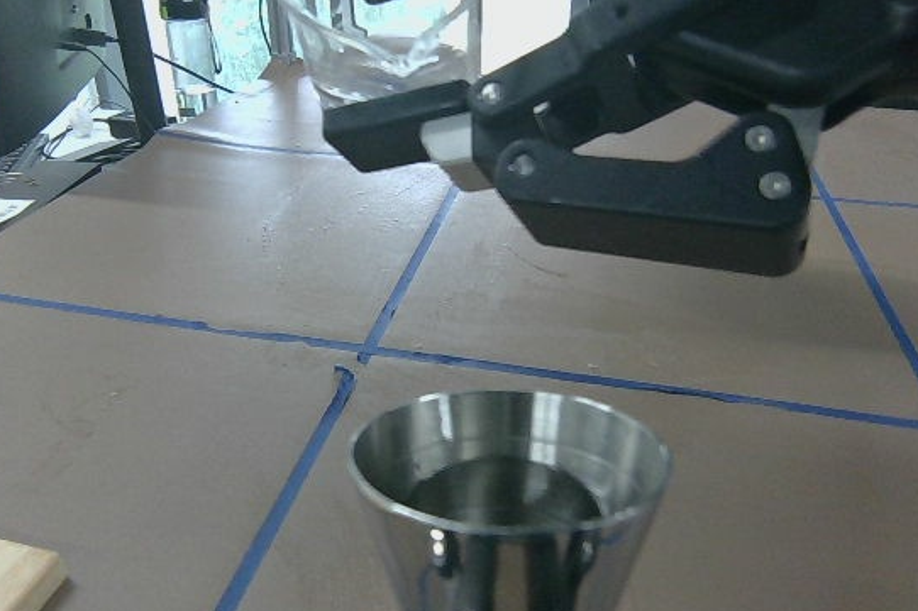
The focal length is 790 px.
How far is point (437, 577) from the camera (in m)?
0.174
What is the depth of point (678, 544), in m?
0.424
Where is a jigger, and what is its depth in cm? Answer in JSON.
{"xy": [500, 542], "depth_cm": 16.6}
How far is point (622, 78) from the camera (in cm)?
18.6
